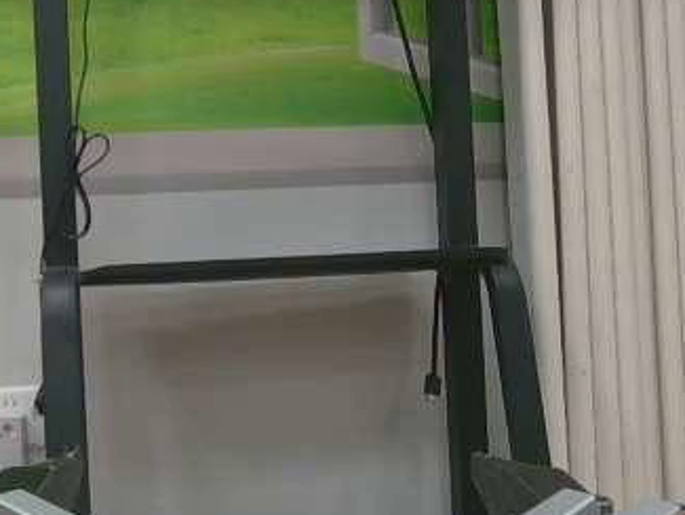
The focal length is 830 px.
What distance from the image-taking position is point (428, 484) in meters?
1.220

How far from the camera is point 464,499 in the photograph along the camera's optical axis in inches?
42.78

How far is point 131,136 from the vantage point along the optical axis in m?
1.120

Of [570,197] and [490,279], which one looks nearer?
[490,279]

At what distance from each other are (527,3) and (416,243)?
356 mm

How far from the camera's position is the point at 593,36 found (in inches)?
44.81

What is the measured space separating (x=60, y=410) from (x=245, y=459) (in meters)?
0.386

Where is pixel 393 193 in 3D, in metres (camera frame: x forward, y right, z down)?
(1.215, 0.070, -0.092)

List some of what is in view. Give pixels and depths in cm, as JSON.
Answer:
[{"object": "curtain", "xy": [639, 191], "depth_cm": 115.0}, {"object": "stand", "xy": [256, 269], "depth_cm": 85.9}]

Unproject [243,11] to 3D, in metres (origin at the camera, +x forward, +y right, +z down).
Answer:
(1.163, -0.141, -0.346)

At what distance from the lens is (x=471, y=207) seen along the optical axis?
1.115 meters

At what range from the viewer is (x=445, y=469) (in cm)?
122.6

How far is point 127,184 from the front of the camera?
3.666 ft

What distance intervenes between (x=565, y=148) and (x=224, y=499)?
2.180 feet

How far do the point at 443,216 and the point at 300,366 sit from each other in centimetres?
28.9

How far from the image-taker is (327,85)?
119.1 cm

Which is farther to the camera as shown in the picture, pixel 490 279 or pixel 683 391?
pixel 683 391
